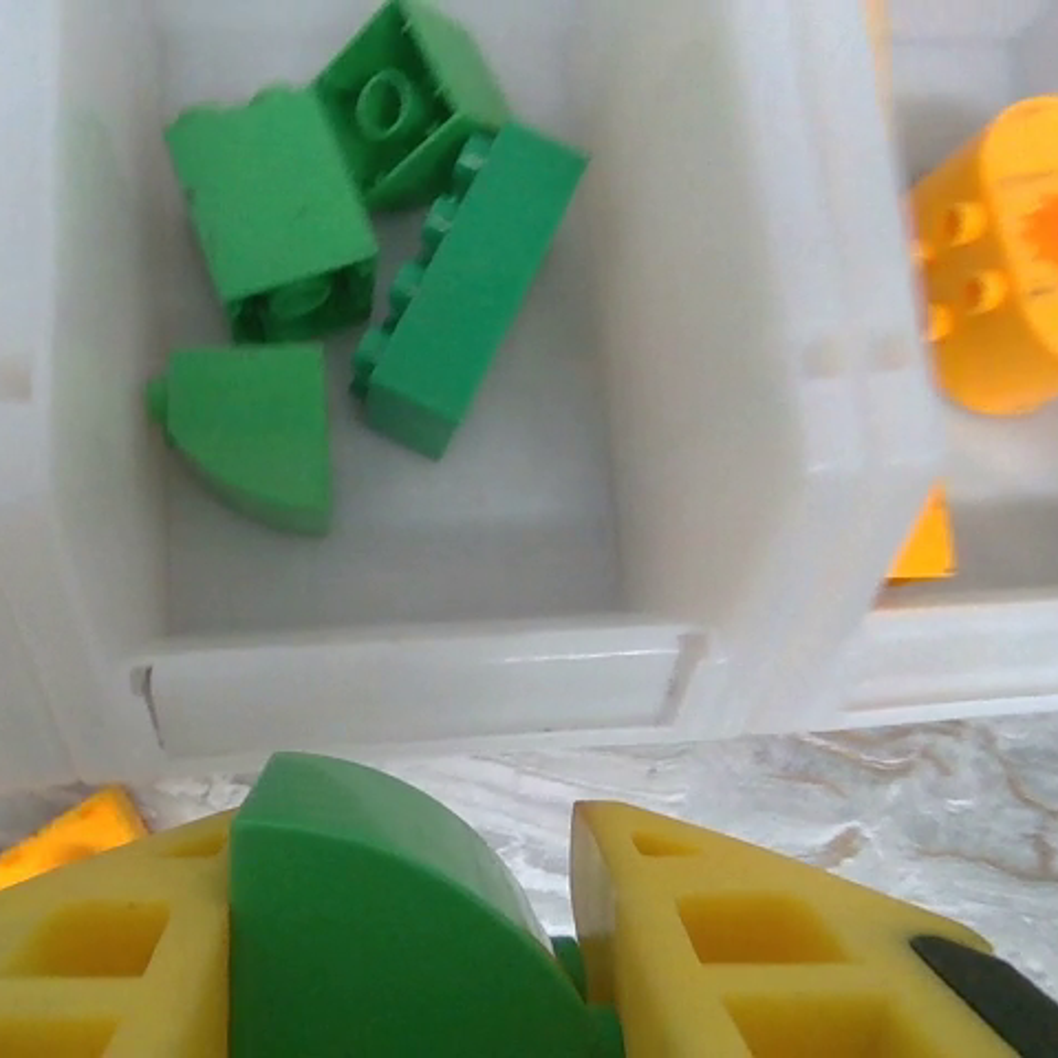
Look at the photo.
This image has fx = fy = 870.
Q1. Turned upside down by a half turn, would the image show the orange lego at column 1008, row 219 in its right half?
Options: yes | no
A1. no

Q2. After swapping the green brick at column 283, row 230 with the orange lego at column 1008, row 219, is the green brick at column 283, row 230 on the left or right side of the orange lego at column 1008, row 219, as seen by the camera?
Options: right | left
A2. right

